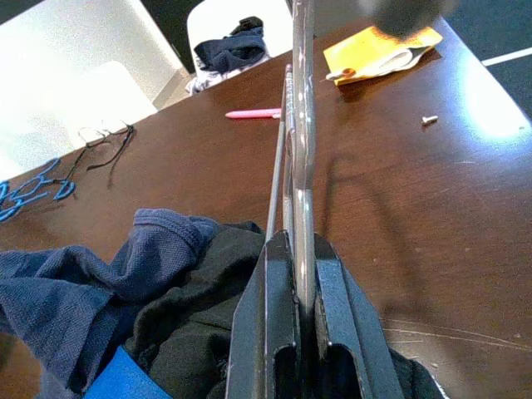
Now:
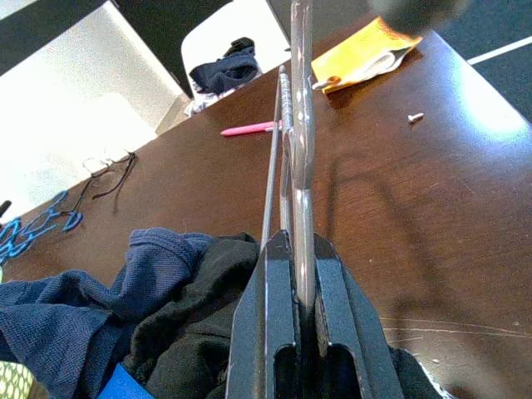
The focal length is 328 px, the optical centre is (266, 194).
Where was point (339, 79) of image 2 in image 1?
[354, 72]
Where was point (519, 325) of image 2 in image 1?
[521, 337]
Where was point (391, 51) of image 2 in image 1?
[409, 49]
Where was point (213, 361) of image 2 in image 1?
[217, 353]
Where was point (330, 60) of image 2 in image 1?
[344, 51]
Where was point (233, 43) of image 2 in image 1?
[241, 21]
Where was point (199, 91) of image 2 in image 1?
[202, 67]
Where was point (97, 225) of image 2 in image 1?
[91, 197]
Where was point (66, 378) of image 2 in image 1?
[65, 357]
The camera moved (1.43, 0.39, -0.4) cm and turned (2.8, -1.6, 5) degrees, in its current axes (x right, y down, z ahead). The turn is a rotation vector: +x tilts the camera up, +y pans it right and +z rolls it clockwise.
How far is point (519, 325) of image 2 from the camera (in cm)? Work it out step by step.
Same point in image 1: (521, 337)
Lens distortion: small
Corrected for the turn = (521, 337) rotated by (-2.8, 1.6, -5) degrees = (555, 336)
Disparity in x = 555 − 519 = 36 px
Pixels from centre = 555 − 266 = 289 px
Depth = (focal length × move right − pixels from centre × move ahead) ÷ disparity = (328 × 1.43 − 289 × (-0.4)) ÷ 36 = (469.04 − (-115.6)) ÷ 36 = 584.64 ÷ 36 = 16.2 cm
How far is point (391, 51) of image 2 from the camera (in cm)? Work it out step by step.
Same point in image 1: (409, 49)
Lens distortion: small
Corrected for the turn = (409, 49) rotated by (-2.8, 1.6, -5) degrees = (404, 54)
Disparity in x = 404 − 391 = 13 px
Pixels from centre = 404 − 266 = 138 px
Depth = (focal length × move right − pixels from centre × move ahead) ÷ disparity = (328 × 1.43 − 138 × (-0.4)) ÷ 13 = (469.04 − (-55.2)) ÷ 13 = 524.24 ÷ 13 = 40.3 cm
